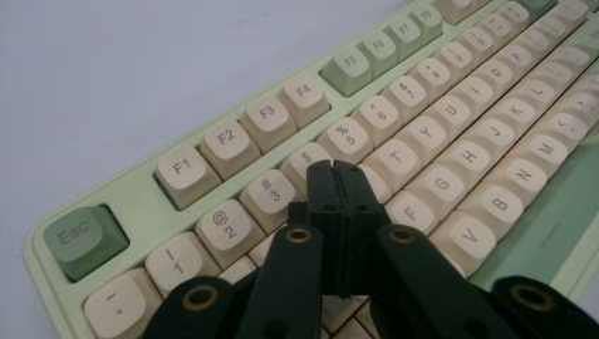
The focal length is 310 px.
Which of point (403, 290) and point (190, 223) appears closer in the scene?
point (403, 290)

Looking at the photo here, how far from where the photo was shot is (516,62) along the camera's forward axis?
152 millimetres

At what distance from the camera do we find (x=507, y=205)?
112 millimetres

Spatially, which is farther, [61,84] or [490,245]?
[61,84]

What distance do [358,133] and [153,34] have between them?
167mm

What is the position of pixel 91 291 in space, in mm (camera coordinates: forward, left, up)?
(95, 65, -38)

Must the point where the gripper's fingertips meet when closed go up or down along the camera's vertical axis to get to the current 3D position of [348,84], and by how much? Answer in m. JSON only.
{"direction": "up", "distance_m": 0.046}

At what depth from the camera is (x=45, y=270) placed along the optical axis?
0.097 meters

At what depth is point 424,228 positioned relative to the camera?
0.350 ft

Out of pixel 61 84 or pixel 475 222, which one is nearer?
pixel 475 222

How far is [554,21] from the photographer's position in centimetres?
16.9

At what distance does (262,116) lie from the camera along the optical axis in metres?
0.120

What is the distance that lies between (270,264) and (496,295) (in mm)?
42

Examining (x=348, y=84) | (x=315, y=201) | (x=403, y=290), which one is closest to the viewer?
(x=403, y=290)

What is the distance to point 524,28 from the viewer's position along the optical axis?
0.561 feet

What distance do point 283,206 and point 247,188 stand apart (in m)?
0.014

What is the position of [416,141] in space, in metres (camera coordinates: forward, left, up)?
(0.125, -0.047, 0.011)

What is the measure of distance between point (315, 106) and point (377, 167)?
36mm

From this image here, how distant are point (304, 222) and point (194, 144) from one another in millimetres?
63

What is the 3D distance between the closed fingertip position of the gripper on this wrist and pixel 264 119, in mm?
36

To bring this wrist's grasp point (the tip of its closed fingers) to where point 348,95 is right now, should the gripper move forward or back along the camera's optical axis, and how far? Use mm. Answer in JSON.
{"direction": "forward", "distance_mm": 26}

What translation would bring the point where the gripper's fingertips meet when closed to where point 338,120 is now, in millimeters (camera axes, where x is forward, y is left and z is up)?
(10, -6, 27)

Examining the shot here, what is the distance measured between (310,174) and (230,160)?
1.51 inches

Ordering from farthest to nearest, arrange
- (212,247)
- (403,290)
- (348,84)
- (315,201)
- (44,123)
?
(44,123), (348,84), (212,247), (315,201), (403,290)

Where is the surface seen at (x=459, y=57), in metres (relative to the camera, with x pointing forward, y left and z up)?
(0.148, -0.078, 0.055)

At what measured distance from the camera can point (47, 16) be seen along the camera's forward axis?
0.705 feet

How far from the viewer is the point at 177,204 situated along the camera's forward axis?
0.110 m
